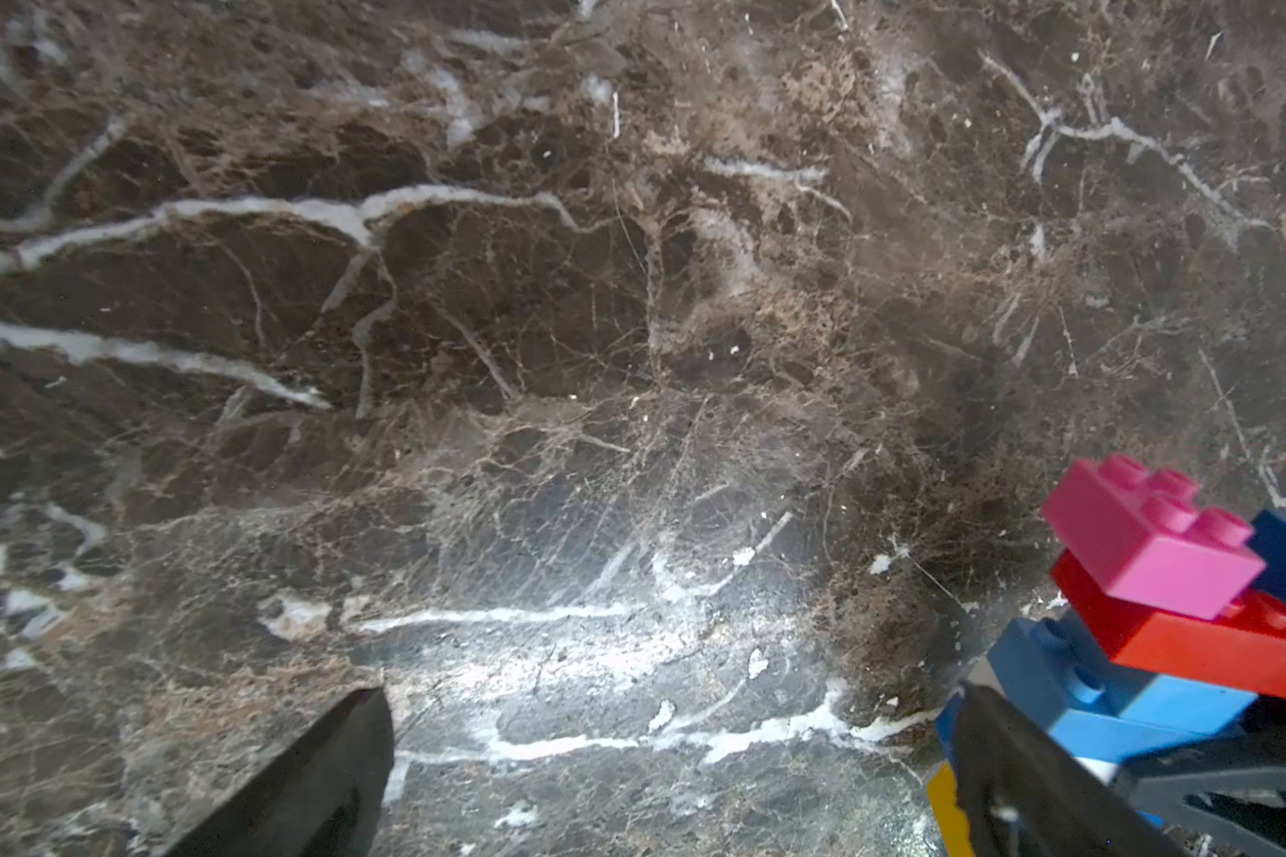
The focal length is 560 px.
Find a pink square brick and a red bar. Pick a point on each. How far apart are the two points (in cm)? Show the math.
Pink square brick: pixel (1168, 557), depth ≈ 13.4 cm
Red bar: pixel (1246, 651), depth ≈ 14.8 cm
Offset in the image plane ≈ 4.3 cm
Depth offset = 14.8 - 13.4 = 1.4 cm
Straight-line distance = √(offset in the image plane² + depth offset²) = √(4.3² + 1.4²) = 4.5 cm
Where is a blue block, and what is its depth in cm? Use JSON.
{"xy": [1050, 686], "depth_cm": 17.1}
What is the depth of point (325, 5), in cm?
14.6
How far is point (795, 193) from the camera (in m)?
0.201
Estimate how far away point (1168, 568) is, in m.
0.135
